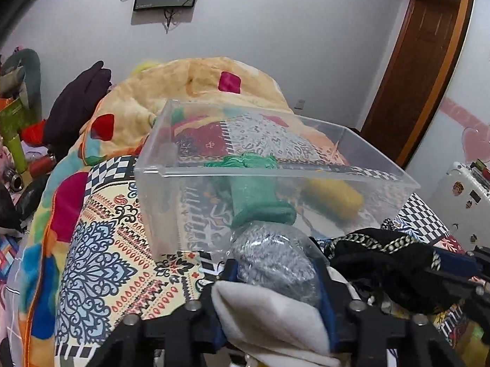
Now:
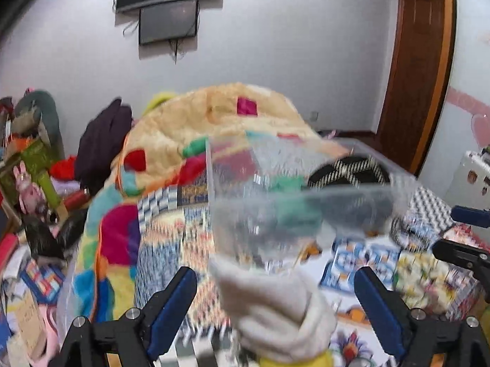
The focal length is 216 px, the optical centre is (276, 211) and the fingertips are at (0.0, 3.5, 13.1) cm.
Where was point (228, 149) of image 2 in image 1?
[200, 121]
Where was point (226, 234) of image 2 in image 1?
[161, 215]
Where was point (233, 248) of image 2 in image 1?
[173, 235]
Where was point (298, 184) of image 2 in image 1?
[267, 163]
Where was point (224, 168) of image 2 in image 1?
[189, 140]
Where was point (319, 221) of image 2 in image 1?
[290, 208]
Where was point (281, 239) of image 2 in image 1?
[238, 227]
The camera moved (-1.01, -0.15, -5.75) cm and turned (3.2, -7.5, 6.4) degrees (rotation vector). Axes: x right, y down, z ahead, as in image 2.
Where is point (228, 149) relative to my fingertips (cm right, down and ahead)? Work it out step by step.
Match in image 1: (200, 121)
Lens distortion: too large to triangulate
Depth by eye ≈ 29.8 cm
Right of the camera ≈ -6.9 cm
Down from the camera ≈ -9.0 cm
Offset = (right, down, depth) − fingertips = (-6.9, -9.0, 29.8) − (0.0, 3.5, 13.1) = (-6.9, -12.5, 16.7) cm
Between the fingers? no
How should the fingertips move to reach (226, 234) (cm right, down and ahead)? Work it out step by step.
Match in image 1: (161, 215)
Lens distortion: too large to triangulate
Depth by eye ≈ 18.5 cm
Right of the camera ≈ -4.4 cm
Down from the camera ≈ 2.1 cm
Offset = (right, down, depth) − fingertips = (-4.4, 2.1, 18.5) − (0.0, 3.5, 13.1) = (-4.4, -1.4, 5.4) cm
Between the fingers? no
